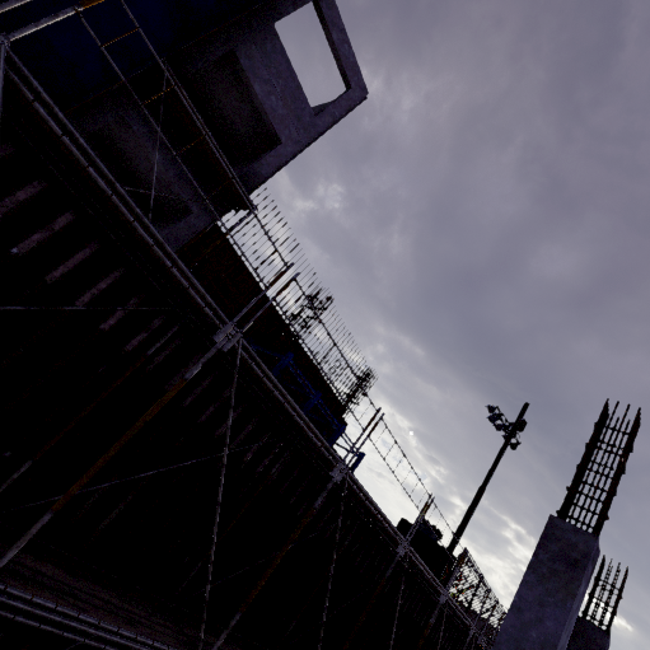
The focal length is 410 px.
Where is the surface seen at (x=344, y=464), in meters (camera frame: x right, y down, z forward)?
(0.39, 2.81, 8.26)

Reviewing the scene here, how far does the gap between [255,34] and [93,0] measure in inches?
382

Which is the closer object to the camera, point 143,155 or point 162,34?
point 162,34

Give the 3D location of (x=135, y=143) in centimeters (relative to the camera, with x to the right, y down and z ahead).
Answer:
(-565, -546, 1221)

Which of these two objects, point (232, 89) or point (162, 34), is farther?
point (232, 89)

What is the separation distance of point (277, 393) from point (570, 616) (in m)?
4.90

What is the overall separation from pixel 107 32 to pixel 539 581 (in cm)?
1226

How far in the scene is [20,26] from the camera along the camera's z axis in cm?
745

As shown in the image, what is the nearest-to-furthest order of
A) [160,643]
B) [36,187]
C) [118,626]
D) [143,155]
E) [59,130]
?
[59,130] < [36,187] < [118,626] < [160,643] < [143,155]

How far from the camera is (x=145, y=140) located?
10.8 m

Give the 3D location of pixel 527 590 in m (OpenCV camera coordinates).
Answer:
(2.66, 3.49, 5.34)

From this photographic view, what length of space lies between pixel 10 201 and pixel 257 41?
33.2 feet

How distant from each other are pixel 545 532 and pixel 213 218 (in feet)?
36.8

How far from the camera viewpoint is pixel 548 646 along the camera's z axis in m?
4.88

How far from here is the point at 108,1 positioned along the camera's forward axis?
8275 millimetres

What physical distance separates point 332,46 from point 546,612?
652 inches

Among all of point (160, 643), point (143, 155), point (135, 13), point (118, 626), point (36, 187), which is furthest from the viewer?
point (143, 155)

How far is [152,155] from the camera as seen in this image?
1097 cm

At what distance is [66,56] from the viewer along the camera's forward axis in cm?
797

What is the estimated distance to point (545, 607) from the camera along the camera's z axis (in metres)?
5.15

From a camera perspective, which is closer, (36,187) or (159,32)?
(36,187)

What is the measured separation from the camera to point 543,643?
492cm

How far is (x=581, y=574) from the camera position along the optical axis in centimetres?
521
